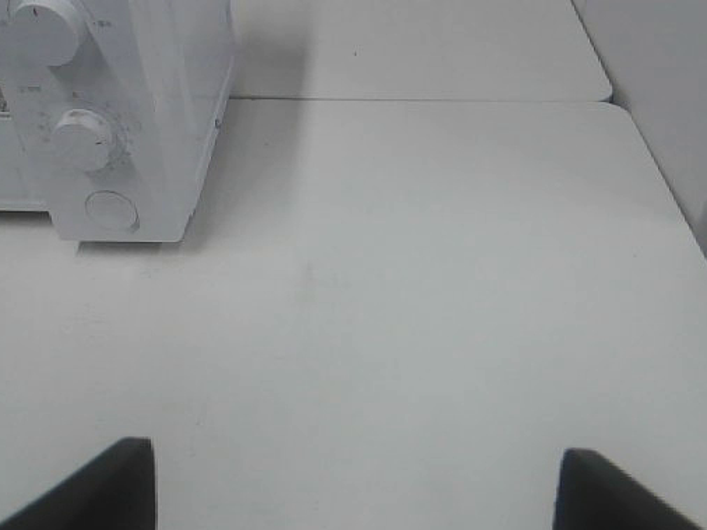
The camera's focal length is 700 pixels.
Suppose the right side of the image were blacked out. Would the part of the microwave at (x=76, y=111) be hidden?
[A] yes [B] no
B
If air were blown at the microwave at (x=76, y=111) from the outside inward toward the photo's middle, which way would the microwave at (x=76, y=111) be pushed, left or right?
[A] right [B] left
A
